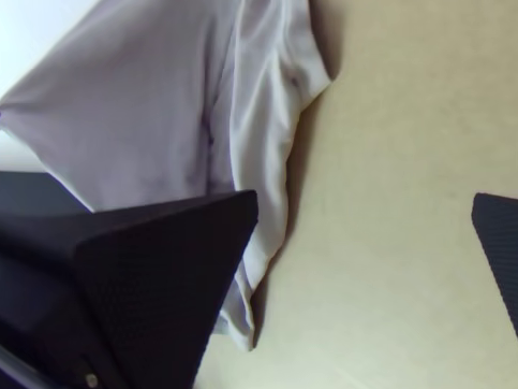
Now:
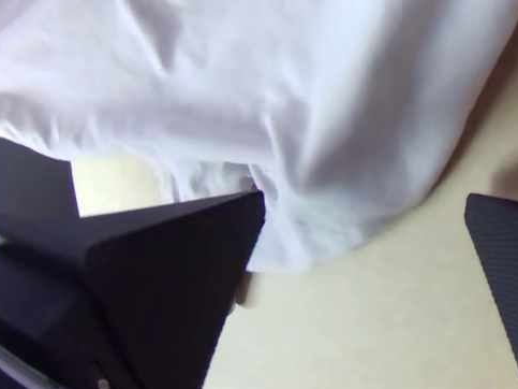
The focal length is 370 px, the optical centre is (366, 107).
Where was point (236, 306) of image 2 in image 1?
[236, 339]
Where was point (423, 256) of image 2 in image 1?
[299, 261]
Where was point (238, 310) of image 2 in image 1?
[238, 341]
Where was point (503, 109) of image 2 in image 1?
[305, 184]
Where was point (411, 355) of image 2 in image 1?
[315, 324]
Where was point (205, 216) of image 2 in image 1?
on the gripper
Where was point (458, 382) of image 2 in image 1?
[341, 334]
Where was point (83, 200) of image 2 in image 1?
hidden
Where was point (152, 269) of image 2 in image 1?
on the gripper
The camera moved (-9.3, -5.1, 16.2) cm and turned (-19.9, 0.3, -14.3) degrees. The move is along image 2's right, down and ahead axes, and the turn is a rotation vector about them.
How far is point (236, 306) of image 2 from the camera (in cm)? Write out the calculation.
Match in image 1: (236, 339)
Lens distortion: too large to triangulate
Depth ≈ 21.1 cm
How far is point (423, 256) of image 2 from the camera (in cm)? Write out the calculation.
Match in image 1: (299, 261)
Lens distortion: too large to triangulate
Depth ≈ 13.4 cm
